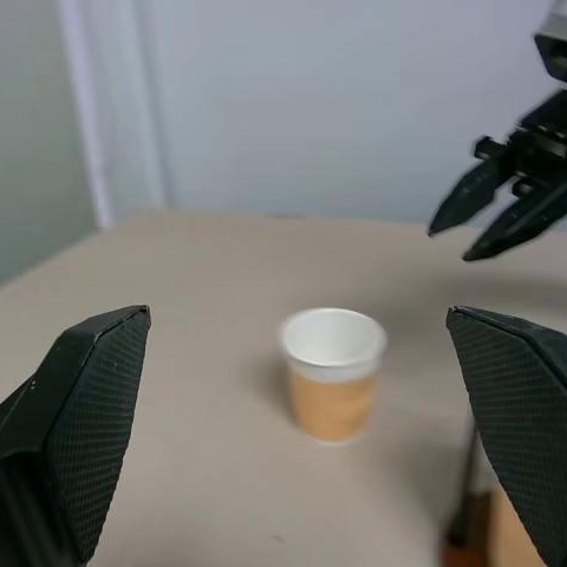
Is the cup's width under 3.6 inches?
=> yes
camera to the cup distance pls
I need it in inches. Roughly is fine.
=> 14
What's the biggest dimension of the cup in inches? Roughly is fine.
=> 4
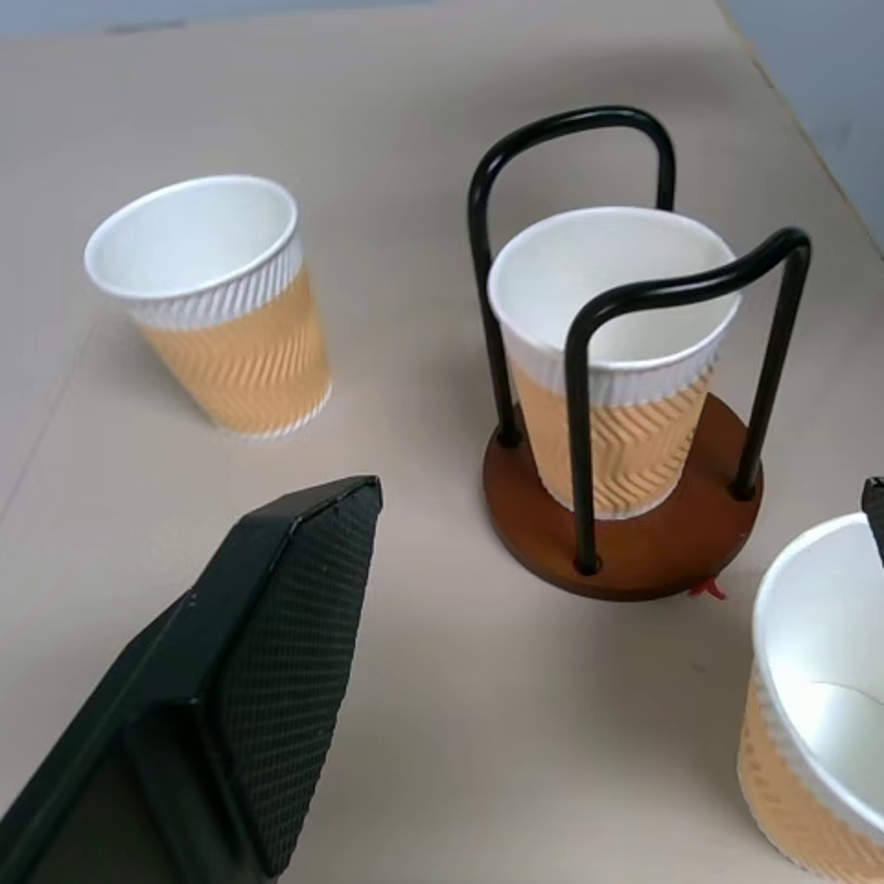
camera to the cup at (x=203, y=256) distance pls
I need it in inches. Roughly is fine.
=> 11
